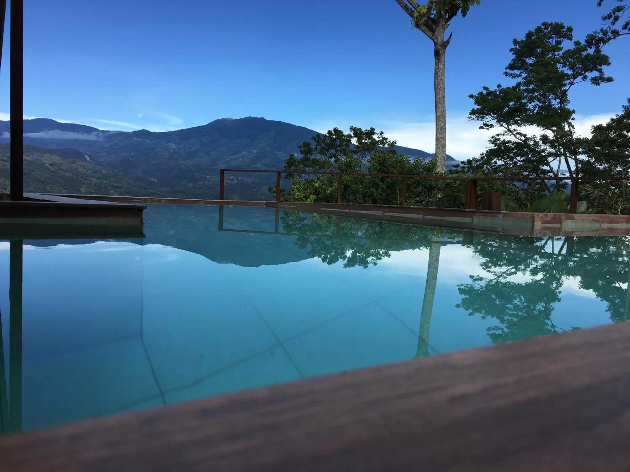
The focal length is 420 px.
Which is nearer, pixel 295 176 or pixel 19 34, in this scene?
pixel 19 34

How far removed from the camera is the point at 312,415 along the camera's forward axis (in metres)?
0.33

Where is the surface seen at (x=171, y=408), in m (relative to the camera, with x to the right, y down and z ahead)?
(-0.11, 0.13, 0.32)

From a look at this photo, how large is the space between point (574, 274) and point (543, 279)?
33cm

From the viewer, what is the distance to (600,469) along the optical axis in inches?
11.1

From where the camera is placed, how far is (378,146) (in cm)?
1770

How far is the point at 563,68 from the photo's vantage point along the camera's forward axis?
13.2m

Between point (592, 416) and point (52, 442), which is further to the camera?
point (592, 416)

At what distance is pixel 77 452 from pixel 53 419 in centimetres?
81

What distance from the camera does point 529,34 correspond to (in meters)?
13.6

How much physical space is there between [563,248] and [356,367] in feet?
10.6

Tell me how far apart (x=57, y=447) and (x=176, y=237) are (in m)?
3.75

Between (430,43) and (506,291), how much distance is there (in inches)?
357

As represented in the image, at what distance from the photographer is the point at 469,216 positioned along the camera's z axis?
5781 mm

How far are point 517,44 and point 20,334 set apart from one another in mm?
16031

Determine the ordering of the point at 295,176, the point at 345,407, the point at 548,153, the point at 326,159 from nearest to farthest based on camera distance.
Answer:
the point at 345,407, the point at 295,176, the point at 548,153, the point at 326,159

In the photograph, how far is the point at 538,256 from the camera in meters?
3.25

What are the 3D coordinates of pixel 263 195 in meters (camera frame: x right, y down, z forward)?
(-2.64, -2.06, 21.28)

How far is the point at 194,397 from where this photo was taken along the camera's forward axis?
3.31ft

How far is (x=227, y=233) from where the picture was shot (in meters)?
4.30

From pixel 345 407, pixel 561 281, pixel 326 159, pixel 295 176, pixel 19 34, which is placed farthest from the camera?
pixel 326 159

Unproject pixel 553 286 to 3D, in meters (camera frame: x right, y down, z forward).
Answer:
(1.32, 0.28, 2.32)

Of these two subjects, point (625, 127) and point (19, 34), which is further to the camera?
point (625, 127)
